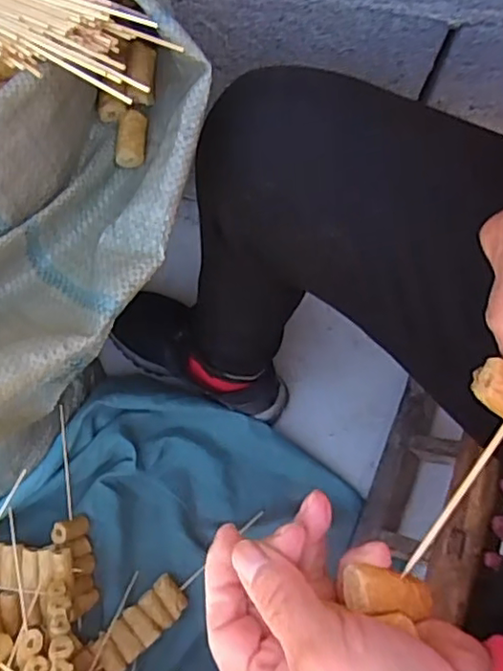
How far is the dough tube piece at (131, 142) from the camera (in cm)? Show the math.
Edge pixels: (134, 108), (129, 169)
True span ≈ 4.3 cm
Span in the image = sqrt((134 - 129)^2 + (169 - 108)^2) = 61 px
Focal length ≈ 610 px
Depth = focal length * true span / span in the image = 610 * 4.3 / 61 = 43.0 cm
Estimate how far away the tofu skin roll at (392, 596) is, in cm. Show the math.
Edge pixels: (340, 584), (433, 602)
True span ≈ 3.9 cm
Span in the image = sqrt((433 - 340)^2 + (602 - 584)^2) = 95 px
Depth = focal length * true span / span in the image = 610 * 3.9 / 95 = 25.0 cm
